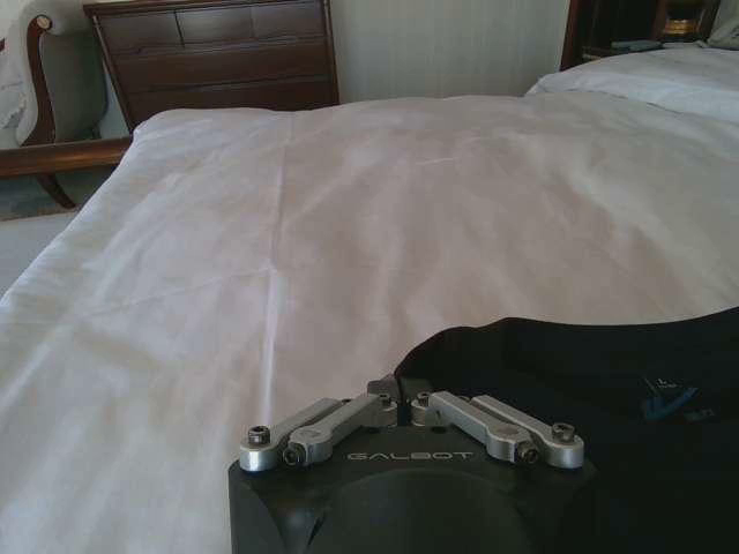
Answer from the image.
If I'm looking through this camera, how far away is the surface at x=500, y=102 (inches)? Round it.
42in
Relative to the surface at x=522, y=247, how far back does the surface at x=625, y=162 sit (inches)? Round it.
6in
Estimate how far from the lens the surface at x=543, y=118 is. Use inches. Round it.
36in
